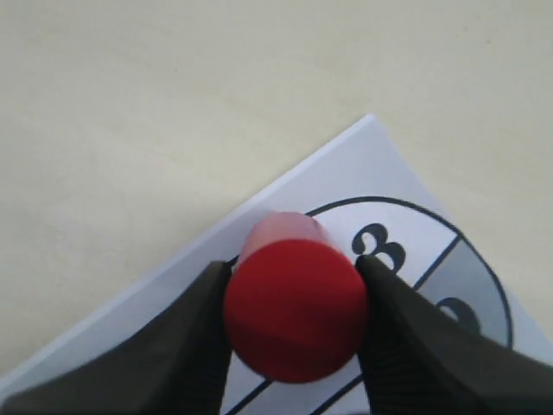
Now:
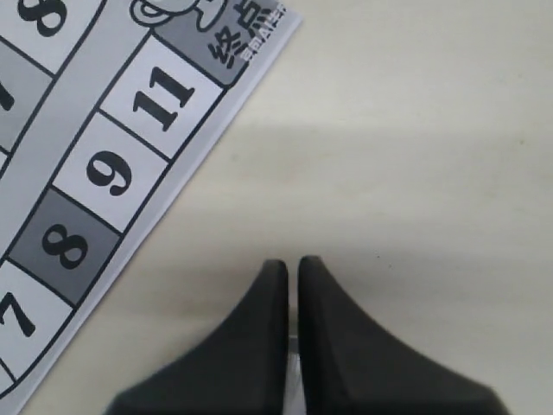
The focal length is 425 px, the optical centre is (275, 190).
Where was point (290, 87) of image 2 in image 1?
out of view
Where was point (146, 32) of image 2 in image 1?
out of view
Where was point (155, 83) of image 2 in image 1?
out of view
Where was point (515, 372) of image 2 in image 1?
out of view
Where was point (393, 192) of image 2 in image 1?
out of view
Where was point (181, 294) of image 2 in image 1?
out of view
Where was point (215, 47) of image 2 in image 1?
out of view
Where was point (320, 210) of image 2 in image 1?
out of view
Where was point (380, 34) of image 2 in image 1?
out of view
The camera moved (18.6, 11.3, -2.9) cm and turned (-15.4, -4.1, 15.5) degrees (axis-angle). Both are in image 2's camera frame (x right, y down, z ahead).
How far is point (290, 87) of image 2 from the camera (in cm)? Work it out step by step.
In image 1: out of view, so can't triangulate
Estimated depth ≈ 20.9 cm
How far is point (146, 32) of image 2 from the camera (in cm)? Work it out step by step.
In image 1: out of view, so can't triangulate
Estimated depth ≈ 20.6 cm
